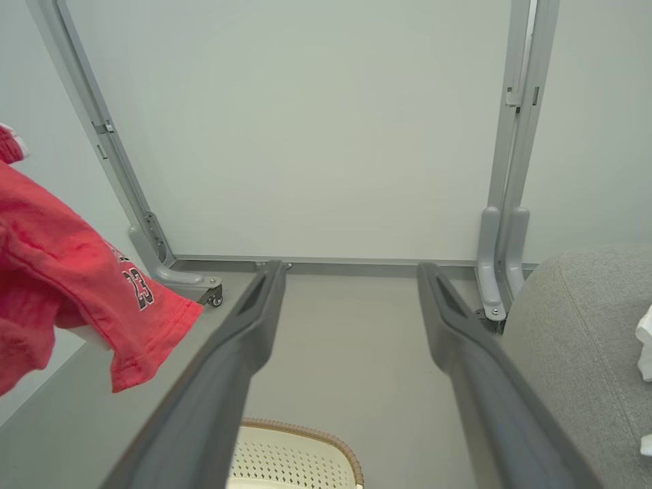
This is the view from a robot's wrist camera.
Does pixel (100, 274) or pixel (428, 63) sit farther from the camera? Pixel (428, 63) is more distant.
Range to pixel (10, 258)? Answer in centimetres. Estimated at 16.1 cm.
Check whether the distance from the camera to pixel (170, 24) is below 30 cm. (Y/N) N
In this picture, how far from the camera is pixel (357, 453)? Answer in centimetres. The depth is 58.0 cm.
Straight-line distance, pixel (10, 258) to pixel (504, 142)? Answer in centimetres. That's roughly 79.5 cm.
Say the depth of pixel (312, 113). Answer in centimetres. 75.9 cm, roughly.
